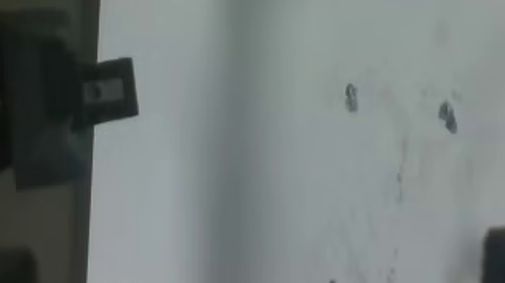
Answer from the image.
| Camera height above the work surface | 20.3 centimetres. |
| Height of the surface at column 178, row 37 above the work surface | 0.0 centimetres. |
